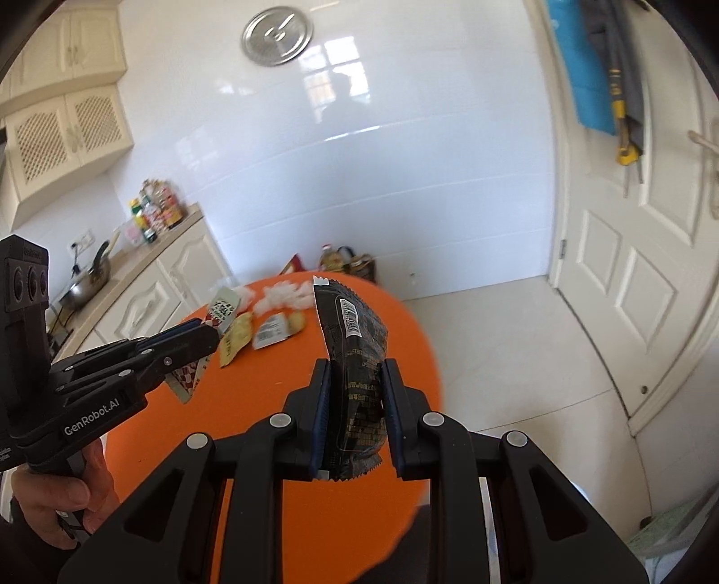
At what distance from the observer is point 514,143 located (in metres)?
0.94

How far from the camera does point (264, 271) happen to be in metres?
1.47

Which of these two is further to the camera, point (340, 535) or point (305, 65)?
point (305, 65)

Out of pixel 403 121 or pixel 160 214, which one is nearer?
pixel 403 121

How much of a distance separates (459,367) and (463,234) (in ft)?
2.07

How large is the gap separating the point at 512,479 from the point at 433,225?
4.268 ft

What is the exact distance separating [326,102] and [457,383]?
1.27 meters

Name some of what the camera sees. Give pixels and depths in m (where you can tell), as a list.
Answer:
- checked wrapper [210, 332]
- pan [88, 282]
- black snack packet [354, 359]: 0.110 m
- table stand cream cabinets [157, 287]: 0.942 m

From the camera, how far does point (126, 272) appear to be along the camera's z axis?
32.87 inches

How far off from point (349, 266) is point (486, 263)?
726 millimetres

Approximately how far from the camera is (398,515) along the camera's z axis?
180 millimetres

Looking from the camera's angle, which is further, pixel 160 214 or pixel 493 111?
pixel 160 214

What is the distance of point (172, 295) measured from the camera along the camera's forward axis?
1.02 metres

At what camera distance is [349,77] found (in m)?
0.86

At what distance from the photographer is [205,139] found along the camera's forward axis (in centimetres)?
102.4

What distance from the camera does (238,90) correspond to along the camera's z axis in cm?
88.7

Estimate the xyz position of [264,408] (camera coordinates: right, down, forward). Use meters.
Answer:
(-0.108, 0.136, 0.313)

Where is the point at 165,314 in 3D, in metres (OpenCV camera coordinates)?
(-0.777, 0.070, 0.966)
